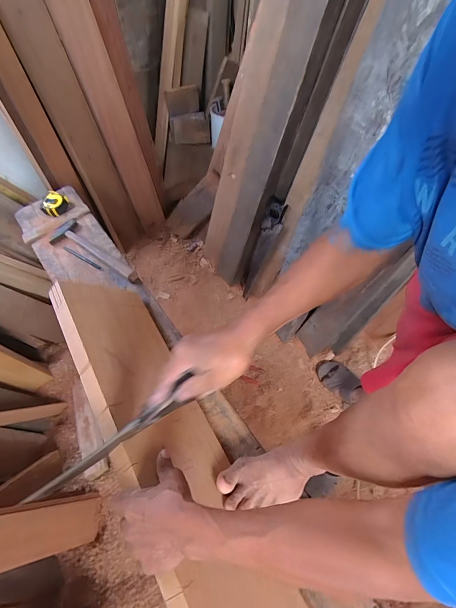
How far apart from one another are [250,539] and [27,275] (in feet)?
3.852

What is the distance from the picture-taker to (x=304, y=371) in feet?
4.168

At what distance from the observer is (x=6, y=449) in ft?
2.661

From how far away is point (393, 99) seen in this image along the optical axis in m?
0.684

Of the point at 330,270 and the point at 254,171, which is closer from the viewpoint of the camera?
the point at 330,270

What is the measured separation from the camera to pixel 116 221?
1.403 metres

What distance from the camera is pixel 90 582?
754 mm

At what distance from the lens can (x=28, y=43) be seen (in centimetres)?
83.5

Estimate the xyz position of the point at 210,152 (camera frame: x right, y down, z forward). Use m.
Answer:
(-0.093, -0.788, 1.637)

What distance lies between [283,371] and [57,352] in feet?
2.804

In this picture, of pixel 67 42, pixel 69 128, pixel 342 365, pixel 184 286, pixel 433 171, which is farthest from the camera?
pixel 184 286

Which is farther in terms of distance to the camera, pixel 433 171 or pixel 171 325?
pixel 171 325

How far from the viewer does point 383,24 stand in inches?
25.27

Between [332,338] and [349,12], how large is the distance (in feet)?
3.285

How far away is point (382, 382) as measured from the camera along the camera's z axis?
2.186 ft

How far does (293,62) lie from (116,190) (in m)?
0.875

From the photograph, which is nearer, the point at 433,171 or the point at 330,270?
the point at 433,171

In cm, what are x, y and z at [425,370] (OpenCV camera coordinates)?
(17.3, 5.8, 27.5)

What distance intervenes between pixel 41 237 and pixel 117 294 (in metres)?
0.345

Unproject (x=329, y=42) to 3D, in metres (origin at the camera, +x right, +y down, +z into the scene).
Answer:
(0.264, -0.683, 0.823)

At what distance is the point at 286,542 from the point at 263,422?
918 millimetres

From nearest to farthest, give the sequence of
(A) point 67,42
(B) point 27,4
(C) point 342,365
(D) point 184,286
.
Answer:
1. (B) point 27,4
2. (A) point 67,42
3. (C) point 342,365
4. (D) point 184,286

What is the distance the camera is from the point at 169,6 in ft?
4.985
